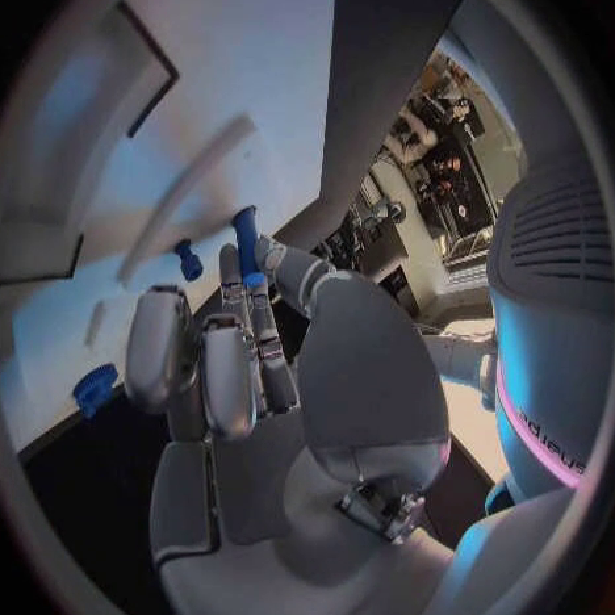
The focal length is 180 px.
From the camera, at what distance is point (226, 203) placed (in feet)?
0.329

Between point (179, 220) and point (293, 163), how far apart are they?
0.297 feet

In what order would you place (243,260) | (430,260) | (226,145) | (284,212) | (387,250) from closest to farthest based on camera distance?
(226,145) < (243,260) < (284,212) < (387,250) < (430,260)

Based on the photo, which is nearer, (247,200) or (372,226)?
(247,200)

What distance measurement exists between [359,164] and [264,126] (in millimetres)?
195

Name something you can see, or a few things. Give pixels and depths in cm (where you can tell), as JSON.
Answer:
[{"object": "small blue peg", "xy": [246, 242], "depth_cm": 11.8}, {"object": "white task board", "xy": [254, 72]}]

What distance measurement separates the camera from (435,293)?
315.7 cm

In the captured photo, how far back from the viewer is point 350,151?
16.6 cm

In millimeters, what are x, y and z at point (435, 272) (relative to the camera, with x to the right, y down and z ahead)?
(2550, -554, 2969)

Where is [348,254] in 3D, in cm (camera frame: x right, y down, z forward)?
(17.2, -17.7, 71.1)

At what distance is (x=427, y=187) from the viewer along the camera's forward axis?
6.937ft

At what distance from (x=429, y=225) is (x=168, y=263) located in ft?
11.640

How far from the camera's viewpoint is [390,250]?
4.639ft

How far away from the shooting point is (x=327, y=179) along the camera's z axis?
0.195 meters

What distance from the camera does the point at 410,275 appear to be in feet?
10.111

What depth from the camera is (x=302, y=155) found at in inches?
4.71

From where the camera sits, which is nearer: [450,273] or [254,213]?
[254,213]

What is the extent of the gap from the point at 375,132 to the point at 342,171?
60mm
